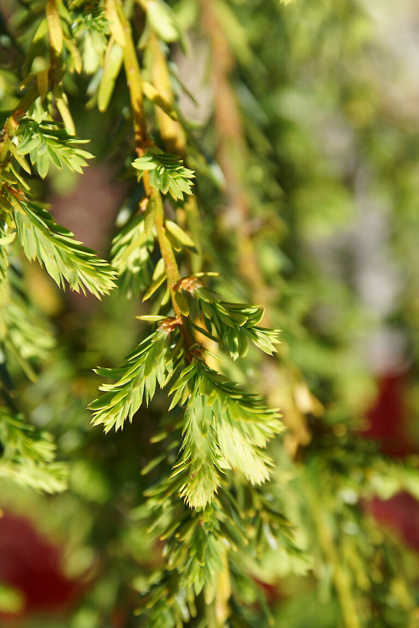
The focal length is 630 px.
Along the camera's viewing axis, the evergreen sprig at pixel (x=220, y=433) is 186 millimeters out.
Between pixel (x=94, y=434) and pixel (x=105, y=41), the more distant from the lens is pixel (x=94, y=434).
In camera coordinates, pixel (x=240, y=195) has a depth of 279 millimeters.
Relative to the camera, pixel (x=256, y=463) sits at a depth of 187 millimeters.
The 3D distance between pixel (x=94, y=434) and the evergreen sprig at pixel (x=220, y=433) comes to 96 millimeters.
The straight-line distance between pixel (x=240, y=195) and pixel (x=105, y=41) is 96 millimeters.
